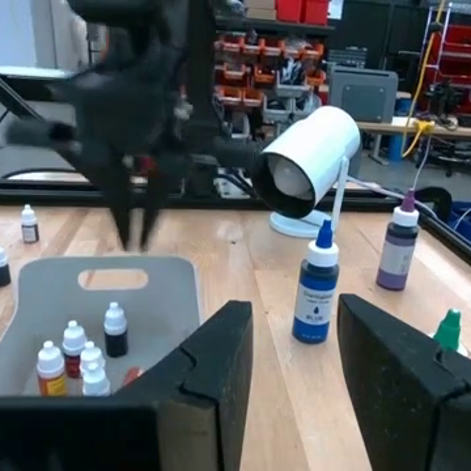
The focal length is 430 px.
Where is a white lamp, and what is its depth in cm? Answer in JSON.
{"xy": [300, 164], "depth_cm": 51.4}
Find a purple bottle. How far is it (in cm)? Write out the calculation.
Position in the image: (402, 229)
Endpoints: (389, 288), (412, 190)
Apparent span = √((412 − 389)² + (288 − 190)²) = 101 px
Physical span ≈ 11.1 cm
Distance = focal length × physical span ÷ apparent span = 430 × 11.1 ÷ 101 = 47.3 cm
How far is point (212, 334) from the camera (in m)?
0.080
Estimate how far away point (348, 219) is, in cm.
66.7
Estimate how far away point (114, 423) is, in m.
0.035
